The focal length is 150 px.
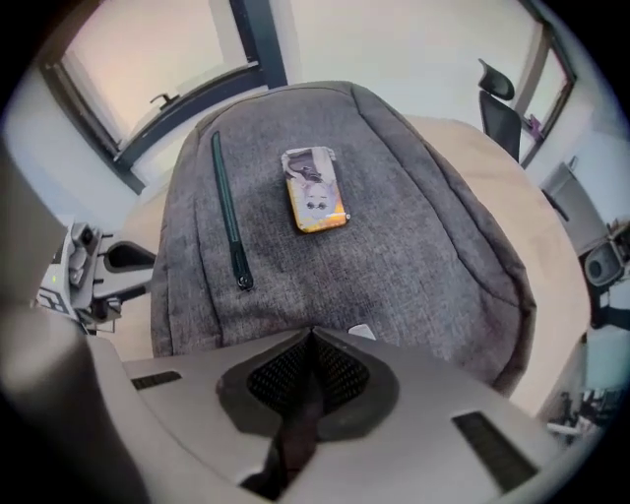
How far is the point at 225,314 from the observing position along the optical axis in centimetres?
11.0

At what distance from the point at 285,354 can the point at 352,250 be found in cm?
8.1

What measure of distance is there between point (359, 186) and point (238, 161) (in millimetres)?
119

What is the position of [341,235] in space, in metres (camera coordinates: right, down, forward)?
(0.020, -0.014, 0.109)

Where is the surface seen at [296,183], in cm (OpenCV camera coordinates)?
(-1.3, -5.3, 10.4)

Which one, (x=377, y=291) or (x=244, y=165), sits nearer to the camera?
(x=377, y=291)

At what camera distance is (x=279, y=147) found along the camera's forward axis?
0.126 metres

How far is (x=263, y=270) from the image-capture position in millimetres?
109

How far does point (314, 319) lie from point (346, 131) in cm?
18.9

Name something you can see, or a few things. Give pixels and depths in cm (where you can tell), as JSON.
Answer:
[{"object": "dark bag fabric", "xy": [394, 225]}, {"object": "small printed tag", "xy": [312, 188], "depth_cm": 10.5}]

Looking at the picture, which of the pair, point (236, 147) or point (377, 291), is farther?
point (236, 147)

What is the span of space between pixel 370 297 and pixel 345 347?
0.040 m

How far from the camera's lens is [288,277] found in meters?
0.104

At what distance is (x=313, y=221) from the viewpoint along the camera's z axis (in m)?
0.104

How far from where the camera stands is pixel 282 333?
96mm

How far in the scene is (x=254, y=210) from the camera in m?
0.115

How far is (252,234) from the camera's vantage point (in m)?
0.110
